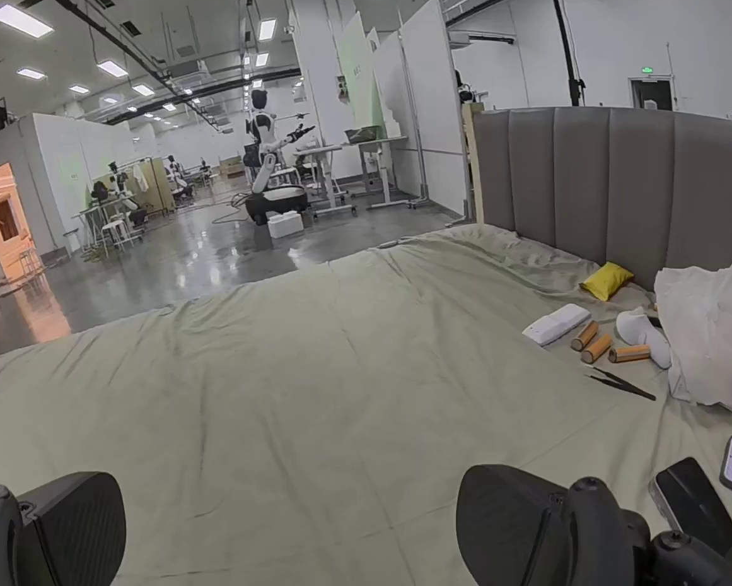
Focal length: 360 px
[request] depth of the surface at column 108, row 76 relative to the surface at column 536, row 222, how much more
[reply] about 4.11 m
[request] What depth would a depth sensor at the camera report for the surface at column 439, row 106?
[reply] about 2.66 m
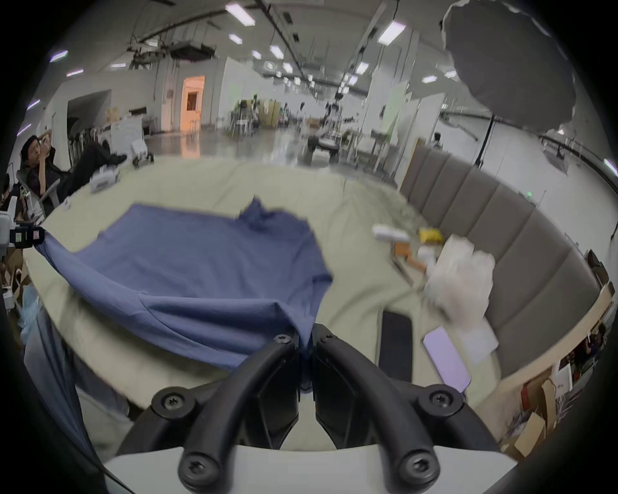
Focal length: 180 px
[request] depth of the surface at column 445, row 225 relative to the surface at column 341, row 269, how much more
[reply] about 0.19 m
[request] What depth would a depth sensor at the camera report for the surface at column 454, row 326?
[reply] about 0.33 m
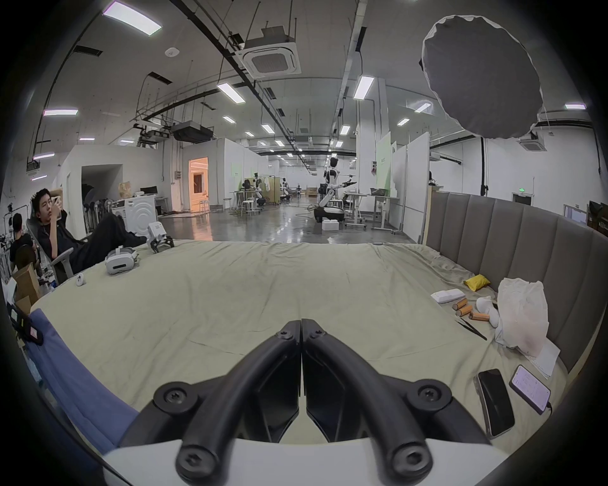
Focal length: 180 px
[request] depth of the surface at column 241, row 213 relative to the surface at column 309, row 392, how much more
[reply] about 5.43 m
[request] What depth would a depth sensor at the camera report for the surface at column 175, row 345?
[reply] about 0.29 m
